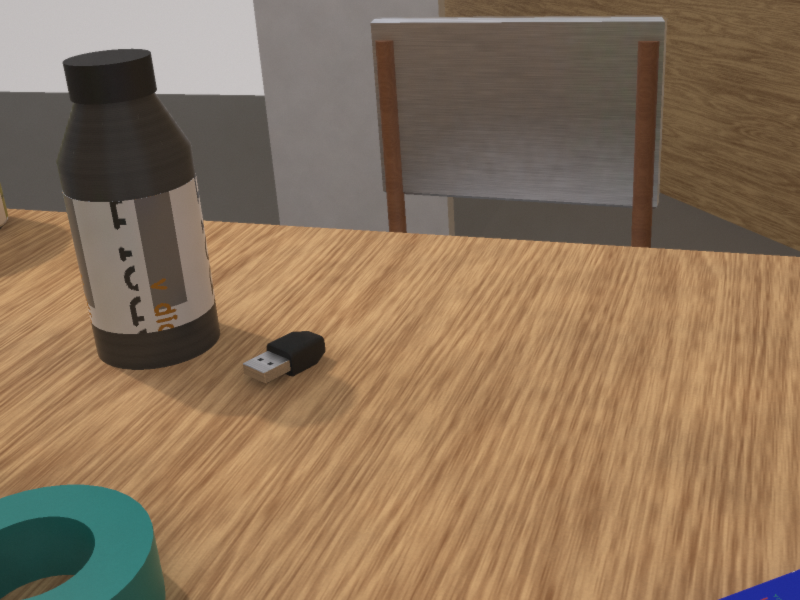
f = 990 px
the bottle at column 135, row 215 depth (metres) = 0.344
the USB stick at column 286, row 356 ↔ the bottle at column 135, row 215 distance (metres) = 0.072
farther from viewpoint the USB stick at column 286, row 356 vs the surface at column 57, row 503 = USB stick at column 286, row 356
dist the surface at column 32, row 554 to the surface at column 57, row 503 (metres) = 0.014
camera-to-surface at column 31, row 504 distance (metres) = 0.261
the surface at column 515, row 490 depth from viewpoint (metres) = 0.285
